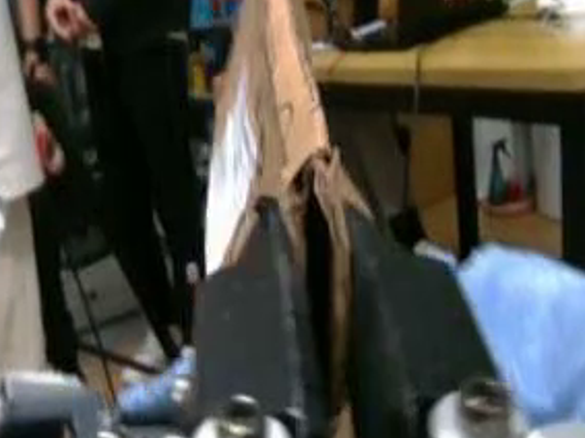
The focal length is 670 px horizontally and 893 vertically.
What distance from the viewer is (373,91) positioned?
4.910 ft

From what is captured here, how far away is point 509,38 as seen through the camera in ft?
4.727

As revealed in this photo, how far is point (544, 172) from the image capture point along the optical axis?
9.059ft

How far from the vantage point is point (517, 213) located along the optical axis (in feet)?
9.424

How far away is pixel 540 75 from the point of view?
1.137 m

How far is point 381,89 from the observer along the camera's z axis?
146.4 centimetres

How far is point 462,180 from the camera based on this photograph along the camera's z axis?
7.716 feet

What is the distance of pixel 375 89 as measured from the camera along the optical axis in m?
1.483

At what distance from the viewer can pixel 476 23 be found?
168.9 centimetres
